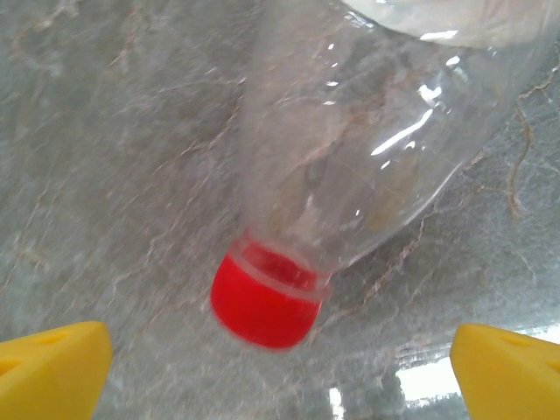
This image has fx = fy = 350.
[request] On screen, is the bottle positioned down or up compared with the red cap located at column 254, row 302?
[reply] up
[request] With the red cap located at column 254, row 302 as the reference, is the bottle to its left or right in the image?
[reply] right
